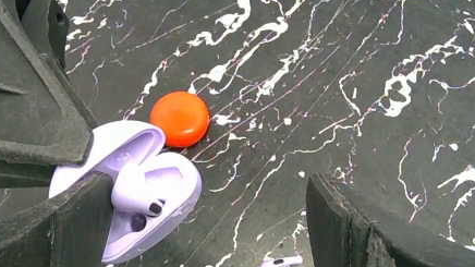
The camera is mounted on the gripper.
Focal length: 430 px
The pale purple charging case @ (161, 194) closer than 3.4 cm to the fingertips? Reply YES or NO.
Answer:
YES
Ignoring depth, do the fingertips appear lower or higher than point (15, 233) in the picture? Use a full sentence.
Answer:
The fingertips are higher in the picture.
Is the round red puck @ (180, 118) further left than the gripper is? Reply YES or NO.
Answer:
YES
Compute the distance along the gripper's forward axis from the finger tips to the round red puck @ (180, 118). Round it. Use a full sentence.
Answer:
The approach depth from the fingertips to the round red puck @ (180, 118) is about 0.15 m.
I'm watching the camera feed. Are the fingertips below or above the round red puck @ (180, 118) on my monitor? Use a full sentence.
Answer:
The fingertips appear below the round red puck @ (180, 118) in the photo.
